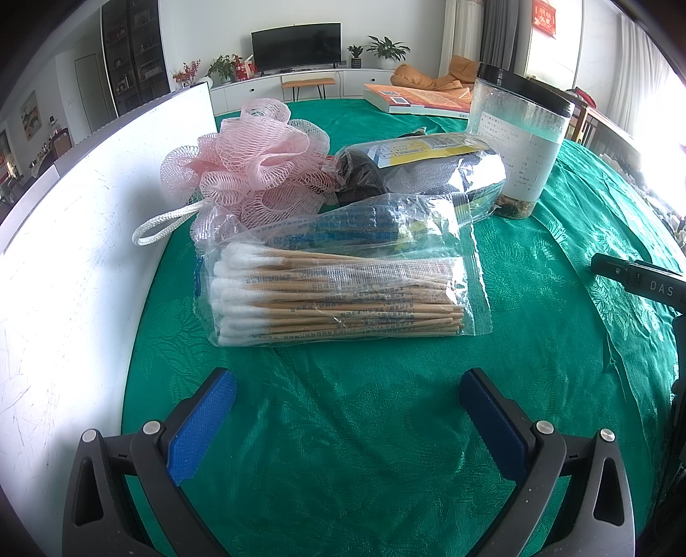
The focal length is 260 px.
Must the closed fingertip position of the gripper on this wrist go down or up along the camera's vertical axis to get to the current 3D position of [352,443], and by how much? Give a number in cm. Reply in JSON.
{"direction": "down", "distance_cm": 2.6}

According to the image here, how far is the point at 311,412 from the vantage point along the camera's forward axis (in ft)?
0.341

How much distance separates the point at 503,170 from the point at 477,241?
0.058 meters

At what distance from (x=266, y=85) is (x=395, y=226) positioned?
278.9cm

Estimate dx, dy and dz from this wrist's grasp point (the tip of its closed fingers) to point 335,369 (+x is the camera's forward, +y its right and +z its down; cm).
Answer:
(-1.4, -0.5, 0.0)

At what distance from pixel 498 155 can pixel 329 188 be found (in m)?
0.123

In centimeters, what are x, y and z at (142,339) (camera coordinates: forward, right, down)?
(12.3, -12.4, 2.7)

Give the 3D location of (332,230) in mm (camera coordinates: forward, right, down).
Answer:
(113, -6, -28)

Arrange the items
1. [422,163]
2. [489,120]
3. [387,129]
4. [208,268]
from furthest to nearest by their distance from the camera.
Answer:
1. [387,129]
2. [489,120]
3. [422,163]
4. [208,268]

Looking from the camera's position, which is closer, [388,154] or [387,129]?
[388,154]

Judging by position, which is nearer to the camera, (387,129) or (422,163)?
(422,163)

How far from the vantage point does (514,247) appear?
0.169 meters

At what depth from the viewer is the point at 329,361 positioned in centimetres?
11.9

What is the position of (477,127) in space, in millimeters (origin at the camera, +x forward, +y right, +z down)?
(160, 103, -131)

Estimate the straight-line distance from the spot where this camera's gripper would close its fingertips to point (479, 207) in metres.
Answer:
0.136

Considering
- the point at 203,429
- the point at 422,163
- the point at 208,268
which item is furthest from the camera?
the point at 422,163

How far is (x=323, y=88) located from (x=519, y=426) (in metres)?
2.825

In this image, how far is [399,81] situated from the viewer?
150.6 centimetres

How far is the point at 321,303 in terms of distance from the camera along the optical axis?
0.108m

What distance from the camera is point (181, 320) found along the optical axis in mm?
131

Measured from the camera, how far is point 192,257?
161 mm

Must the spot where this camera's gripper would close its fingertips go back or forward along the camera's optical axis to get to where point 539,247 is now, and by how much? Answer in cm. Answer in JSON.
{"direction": "forward", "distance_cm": 4.1}

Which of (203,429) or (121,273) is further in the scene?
(121,273)

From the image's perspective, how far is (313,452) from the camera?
93 millimetres

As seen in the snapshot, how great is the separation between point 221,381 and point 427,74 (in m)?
3.107

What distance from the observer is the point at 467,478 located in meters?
0.083

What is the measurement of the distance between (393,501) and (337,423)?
0.042 meters
